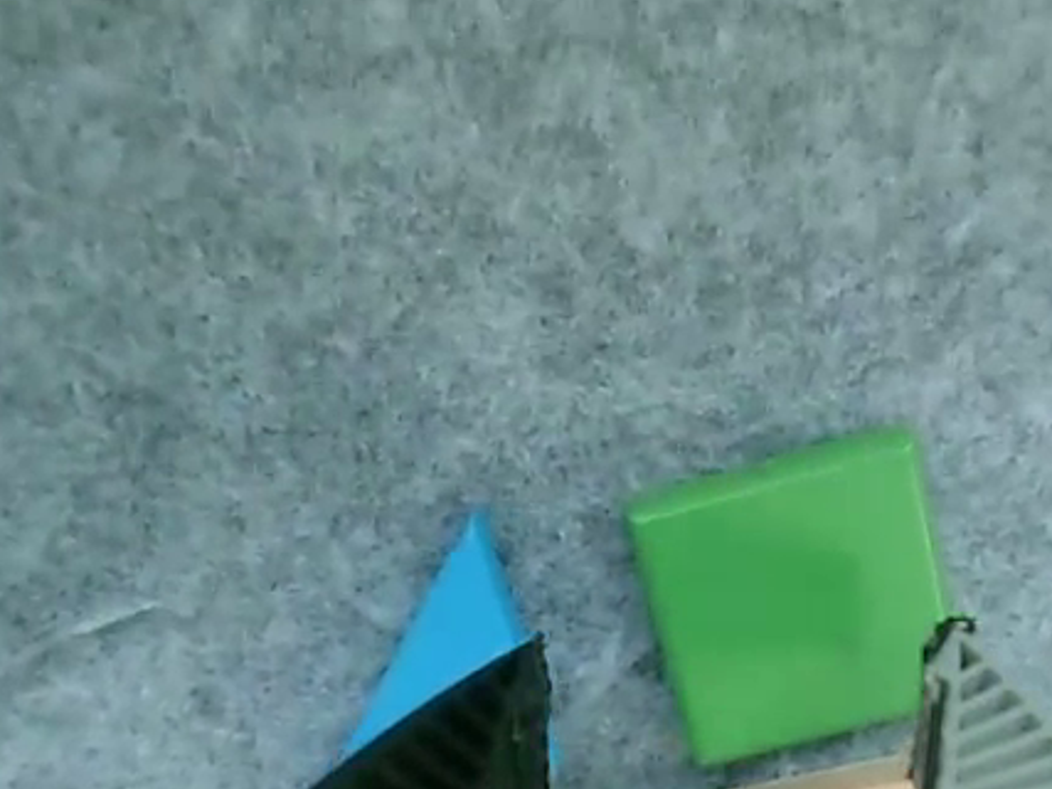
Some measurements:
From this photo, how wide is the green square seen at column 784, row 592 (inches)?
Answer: 1.4 in or so.
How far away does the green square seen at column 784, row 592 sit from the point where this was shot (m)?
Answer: Roughly 0.134 m from the viewpoint.
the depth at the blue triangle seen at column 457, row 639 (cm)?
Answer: Roughly 13.7 cm from the viewpoint.
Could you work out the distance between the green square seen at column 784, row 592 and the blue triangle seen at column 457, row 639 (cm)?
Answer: I get 4.0 cm.
